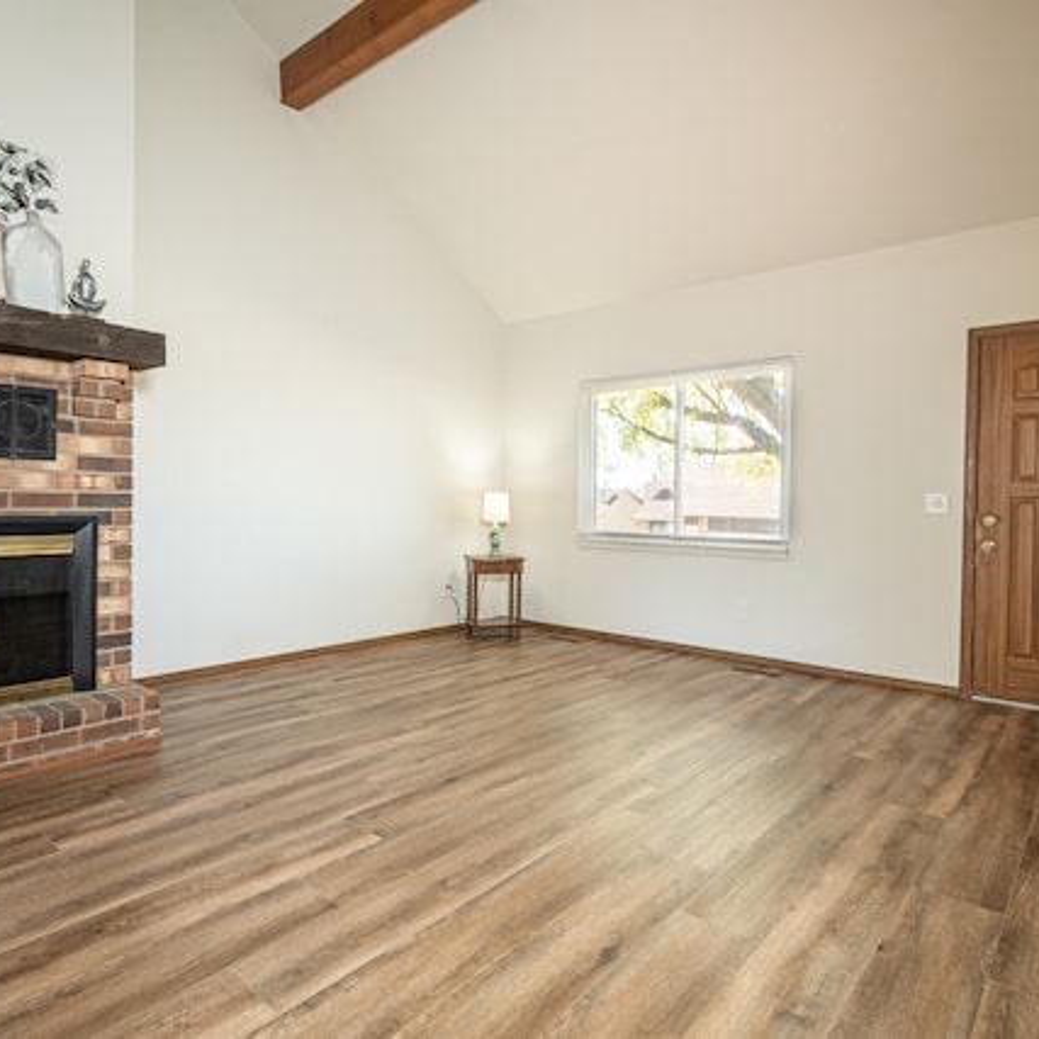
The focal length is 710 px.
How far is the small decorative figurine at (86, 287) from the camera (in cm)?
300.0
